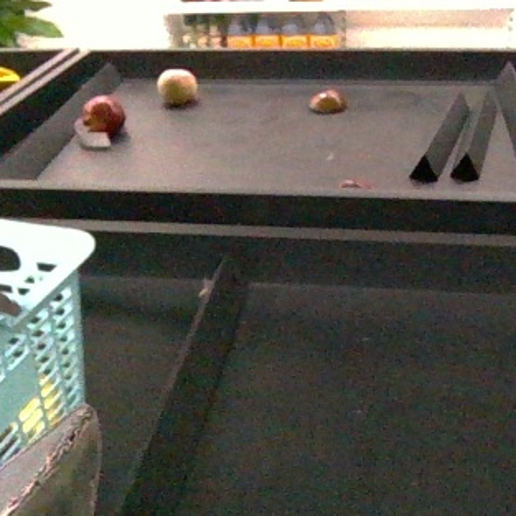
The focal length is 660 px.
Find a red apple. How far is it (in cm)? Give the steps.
Position in the image: (104, 112)
Edges: (83, 116), (124, 116)
Size in the image = 124 - 83 = 41 px
Actual size ≈ 7.7 cm
Depth = focal length × actual size / size in the image = 660 × 7.7 / 41 = 124.0 cm
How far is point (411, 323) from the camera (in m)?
0.78
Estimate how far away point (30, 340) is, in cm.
50.4
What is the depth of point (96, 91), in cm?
147.4
